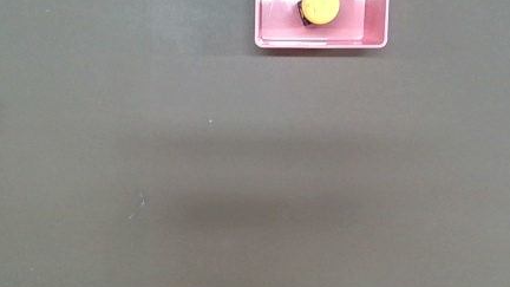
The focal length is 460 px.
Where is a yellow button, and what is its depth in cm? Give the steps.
Position in the image: (321, 1)
Endpoints: (301, 5), (339, 5)
Size in the image = 339 - 301 = 38 px
Real size ≈ 3.9 cm
Distance = focal length * real size / size in the image = 460 * 3.9 / 38 = 47.2 cm
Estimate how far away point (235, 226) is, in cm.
60.7
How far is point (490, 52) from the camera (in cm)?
56.5
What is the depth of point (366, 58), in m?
0.565
